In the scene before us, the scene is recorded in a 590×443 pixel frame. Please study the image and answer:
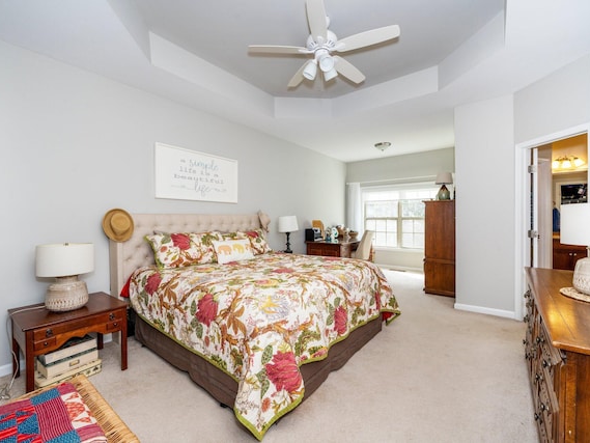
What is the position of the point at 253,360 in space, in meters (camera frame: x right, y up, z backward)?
(-0.22, -0.74, -1.50)

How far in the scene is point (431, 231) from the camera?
4.55 m

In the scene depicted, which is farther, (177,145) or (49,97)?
(177,145)

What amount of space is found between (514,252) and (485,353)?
1400 millimetres

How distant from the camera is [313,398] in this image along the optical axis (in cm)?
189

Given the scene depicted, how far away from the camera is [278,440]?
1.53 metres

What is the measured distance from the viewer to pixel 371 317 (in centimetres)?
275

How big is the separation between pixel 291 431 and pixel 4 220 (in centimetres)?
258

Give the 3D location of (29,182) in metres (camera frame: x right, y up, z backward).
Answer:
(-2.17, 0.32, -2.24)

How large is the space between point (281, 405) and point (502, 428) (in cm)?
125

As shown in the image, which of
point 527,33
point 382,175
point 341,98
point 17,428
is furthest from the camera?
point 382,175

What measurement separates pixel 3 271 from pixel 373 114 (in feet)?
13.7

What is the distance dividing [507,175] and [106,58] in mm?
4282

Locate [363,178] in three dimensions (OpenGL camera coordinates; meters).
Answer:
(1.64, 1.03, -6.93)

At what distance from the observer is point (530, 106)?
3074 millimetres

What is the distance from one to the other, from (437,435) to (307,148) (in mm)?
4819

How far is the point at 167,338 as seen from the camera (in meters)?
2.26

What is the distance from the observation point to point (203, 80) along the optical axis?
3.00 metres

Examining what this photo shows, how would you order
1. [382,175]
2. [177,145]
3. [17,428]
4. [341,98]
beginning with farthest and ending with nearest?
[382,175], [341,98], [177,145], [17,428]

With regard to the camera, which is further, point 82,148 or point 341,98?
point 341,98

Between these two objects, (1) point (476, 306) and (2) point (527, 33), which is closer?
(2) point (527, 33)

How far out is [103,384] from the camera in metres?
2.00

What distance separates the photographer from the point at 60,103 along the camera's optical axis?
7.90ft
